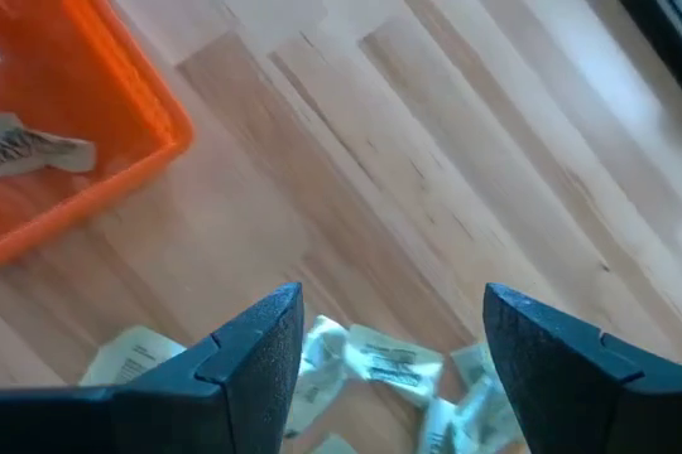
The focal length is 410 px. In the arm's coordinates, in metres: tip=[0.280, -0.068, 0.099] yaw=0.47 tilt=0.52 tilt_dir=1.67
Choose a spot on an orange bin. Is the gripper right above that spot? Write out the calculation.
Orange bin: pixel (48, 63)
Going straight down, the gripper lands at: (336, 289)
Error right in the image ≈ -0.142 m
Error up in the image ≈ 0.107 m
Image right, in the arm's axes = (cos(yaw), sin(yaw)) = (cos(0.47), sin(0.47)) = (0.892, 0.453)
Image up, in the arm's axes = (-sin(yaw), cos(yaw)) = (-0.453, 0.892)
Move = error right × image right + error up × image up = -0.142 × (0.892, 0.453) + 0.107 × (-0.453, 0.892) = (-0.175, 0.031) m
Goal = tip + move = (0.280, -0.068) + (-0.175, 0.031) = (0.105, -0.037) m
Length of the move = √((-0.175)² + 0.031²) = 0.178 m
Lined up (within 0.02 m)? 0.178 ≥ 0.02, so no
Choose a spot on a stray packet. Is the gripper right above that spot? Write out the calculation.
Stray packet: pixel (142, 348)
Going straight down, the gripper lands at: (336, 289)
Error right in the image ≈ -0.094 m
Error up in the image ≈ -0.028 m
Image right, in the arm's axes = (cos(yaw), sin(yaw)) = (cos(0.47), sin(0.47)) = (0.892, 0.453)
Image up, in the arm's axes = (-sin(yaw), cos(yaw)) = (-0.453, 0.892)
Move = error right × image right + error up × image up = -0.094 × (0.892, 0.453) + (-0.028) × (-0.453, 0.892) = (-0.071, -0.068) m
Goal = tip + move = (0.280, -0.068) + (-0.071, -0.068) = (0.209, -0.136) m
Length of the move = √((-0.071)² + (-0.068)²) = 0.098 m
Lined up (within 0.02 m)? 0.098 ≥ 0.02, so no
